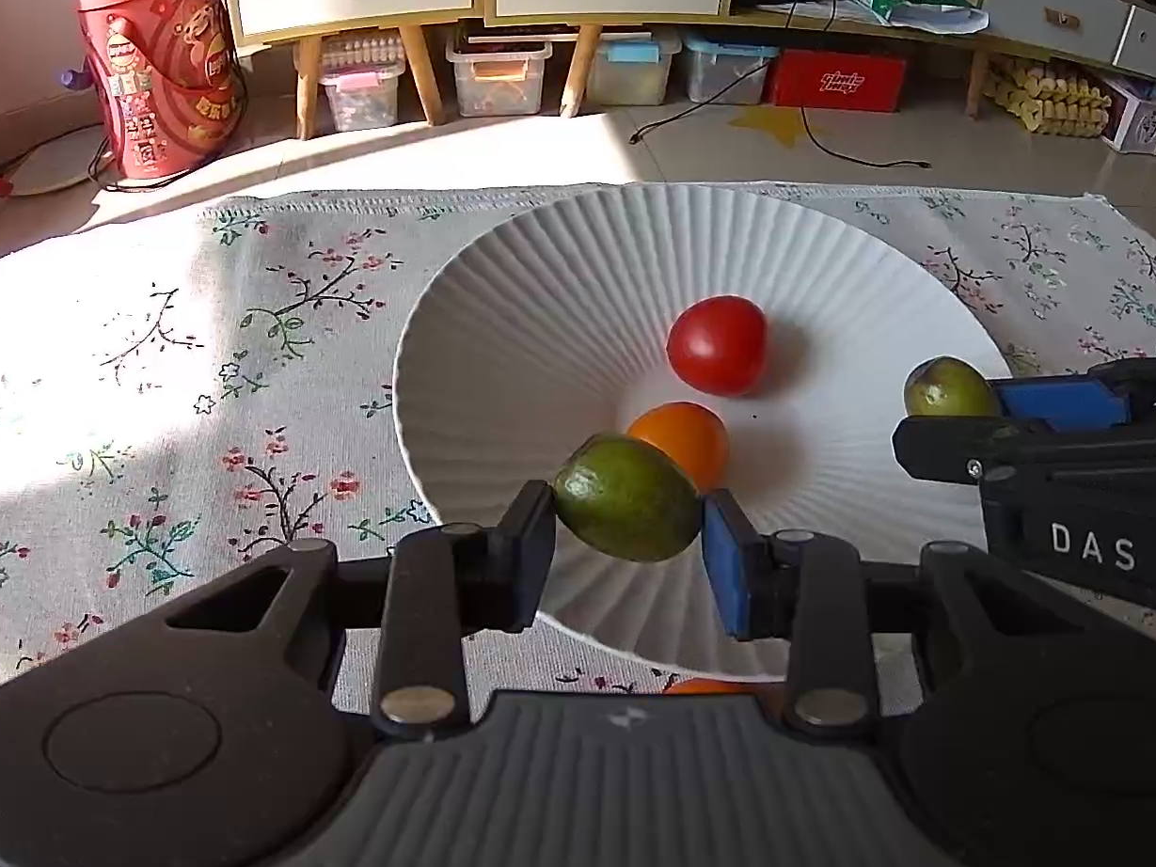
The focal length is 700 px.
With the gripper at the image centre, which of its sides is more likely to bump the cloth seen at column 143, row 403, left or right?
left
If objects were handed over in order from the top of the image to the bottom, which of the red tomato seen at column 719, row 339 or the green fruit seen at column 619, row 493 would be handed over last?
the green fruit
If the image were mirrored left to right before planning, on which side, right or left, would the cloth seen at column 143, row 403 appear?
right
